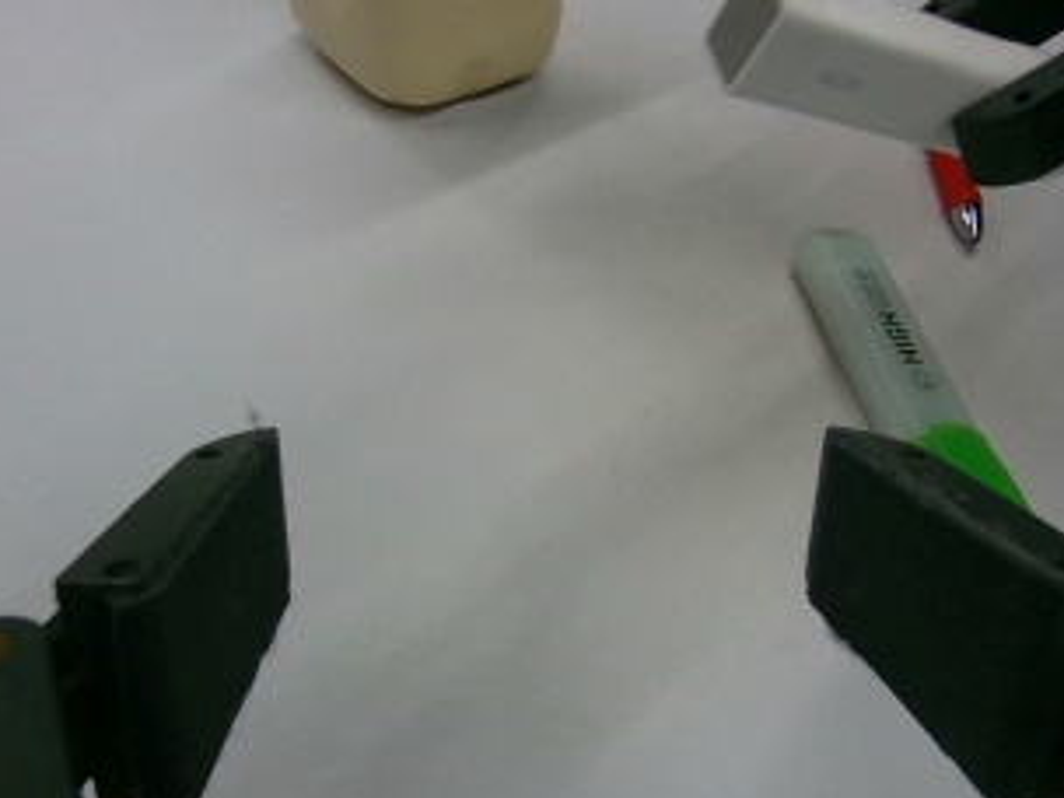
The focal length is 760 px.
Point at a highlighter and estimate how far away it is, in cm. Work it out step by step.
Pixel: (897, 358)
Opposite edges: (861, 404), (936, 359)
Size in the image = √((936 − 861)² + (404 − 359)²) = 87 px
True size ≈ 2.5 cm
Distance from the camera = focal length × true size ÷ size in the image = 760 × 2.5 ÷ 87 = 21.8 cm
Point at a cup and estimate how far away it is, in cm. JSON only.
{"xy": [432, 43], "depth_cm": 24.9}
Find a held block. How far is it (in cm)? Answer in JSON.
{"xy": [869, 64], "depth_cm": 14.5}
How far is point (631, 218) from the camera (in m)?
0.257
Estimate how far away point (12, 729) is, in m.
0.054
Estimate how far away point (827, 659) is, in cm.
17.1
